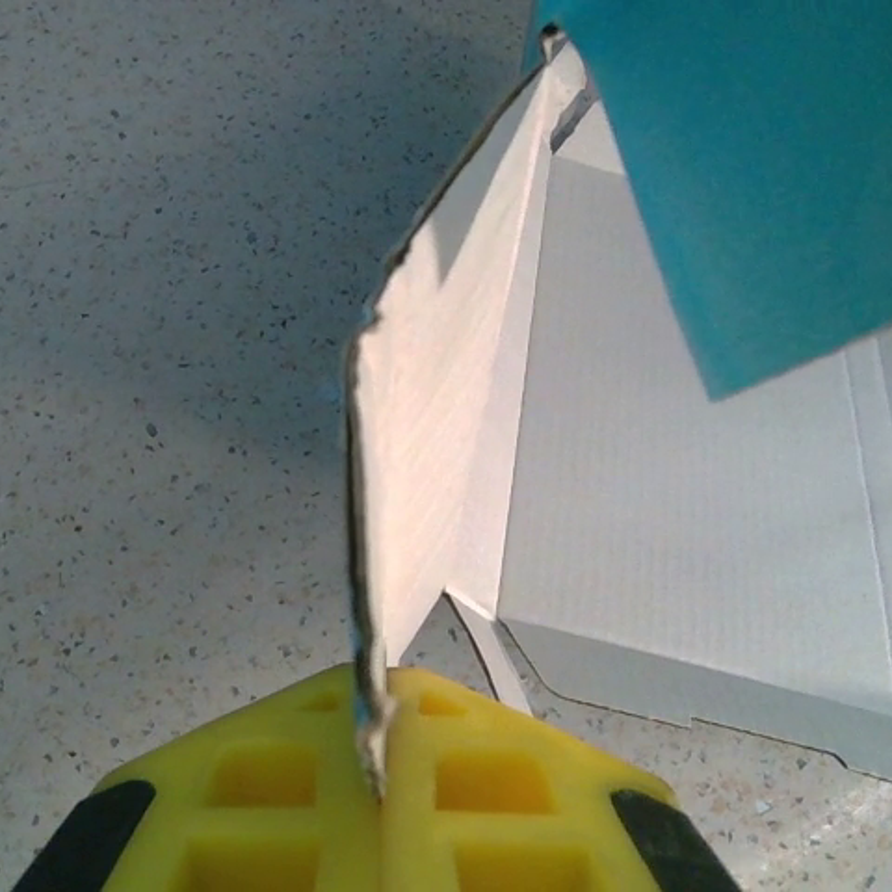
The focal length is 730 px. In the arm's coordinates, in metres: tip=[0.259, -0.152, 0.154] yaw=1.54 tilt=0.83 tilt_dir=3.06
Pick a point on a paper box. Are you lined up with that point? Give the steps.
Paper box: at (740, 562)
Going straight down, the gripper lands at: (358, 713)
Gap right in the image: about 0.128 m
Gap up in the image: about 0.049 m
Image right, in the arm's axes = (cos(yaw), sin(yaw)) = (cos(1.54), sin(1.54)) = (0.031, 1.000)
Image up, in the arm's axes = (-sin(yaw), cos(yaw)) = (-1.000, 0.031)
Move = gap right * image right + gap up * image up = 0.128 * (0.031, 1.000) + 0.049 * (-1.000, 0.031) = (-0.045, 0.130) m
Goal = tip + move = (0.259, -0.152) + (-0.045, 0.130) = (0.214, -0.022) m
Distance to move = sqrt((-0.045)^2 + 0.130^2) = 0.138 m
Lined up (within 0.02 m)? 0.138 >= 0.02, so no
